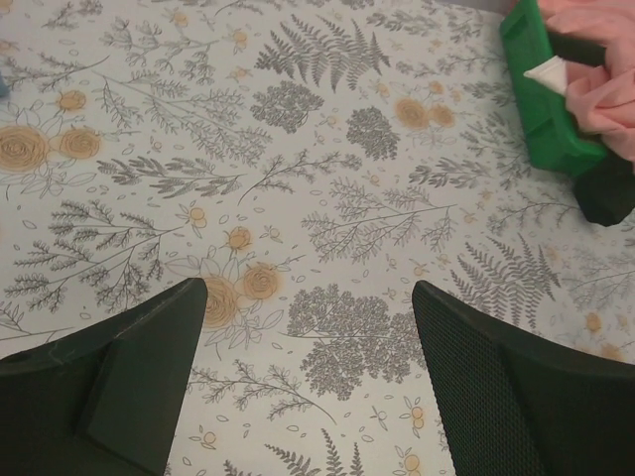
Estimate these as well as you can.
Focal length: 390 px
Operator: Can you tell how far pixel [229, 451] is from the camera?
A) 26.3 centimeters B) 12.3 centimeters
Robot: A) 26.3 centimeters
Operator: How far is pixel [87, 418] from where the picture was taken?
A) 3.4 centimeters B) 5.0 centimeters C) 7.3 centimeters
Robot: C) 7.3 centimeters
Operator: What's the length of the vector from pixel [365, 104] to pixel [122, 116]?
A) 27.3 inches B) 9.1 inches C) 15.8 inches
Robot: B) 9.1 inches
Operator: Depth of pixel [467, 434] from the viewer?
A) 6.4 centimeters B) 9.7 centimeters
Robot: B) 9.7 centimeters
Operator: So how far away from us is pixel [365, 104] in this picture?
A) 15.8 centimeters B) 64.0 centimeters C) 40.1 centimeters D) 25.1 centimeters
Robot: C) 40.1 centimeters
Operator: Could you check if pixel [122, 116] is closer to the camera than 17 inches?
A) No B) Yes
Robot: B) Yes
